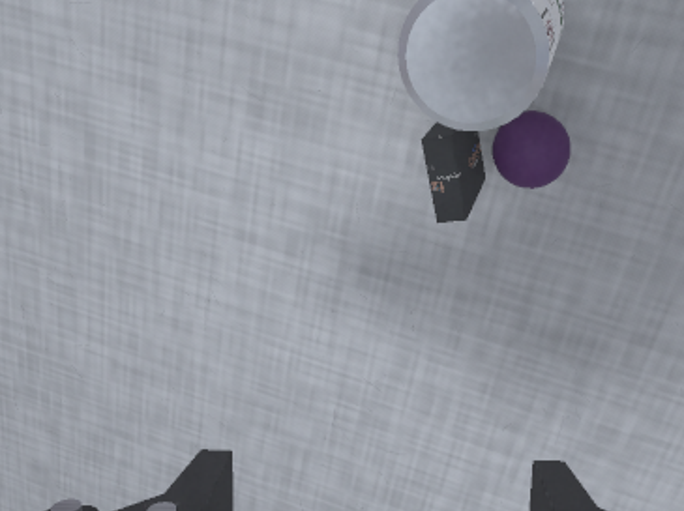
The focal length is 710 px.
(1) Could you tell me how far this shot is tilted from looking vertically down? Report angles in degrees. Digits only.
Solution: 31
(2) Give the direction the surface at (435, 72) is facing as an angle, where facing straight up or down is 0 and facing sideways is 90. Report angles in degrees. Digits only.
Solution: 0
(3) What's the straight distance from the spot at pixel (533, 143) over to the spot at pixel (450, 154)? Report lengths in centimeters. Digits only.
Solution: 4.6
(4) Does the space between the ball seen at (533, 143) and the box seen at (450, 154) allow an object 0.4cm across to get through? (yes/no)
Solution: Yes
